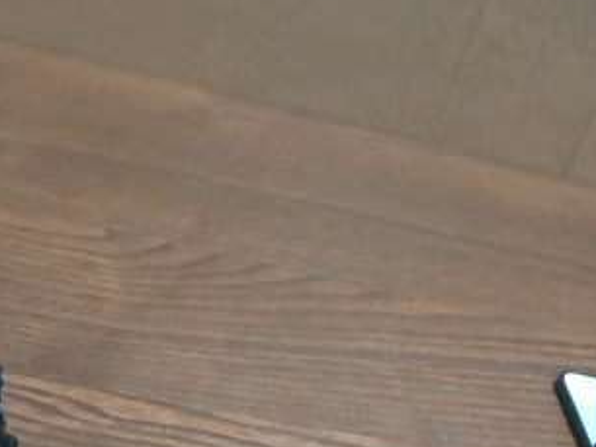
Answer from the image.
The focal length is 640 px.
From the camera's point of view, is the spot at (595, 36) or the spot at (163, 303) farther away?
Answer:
spot at (595, 36)
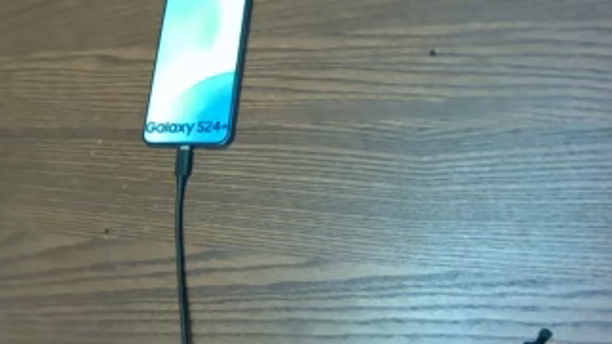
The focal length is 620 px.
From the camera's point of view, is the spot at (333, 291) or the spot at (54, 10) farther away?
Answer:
spot at (54, 10)
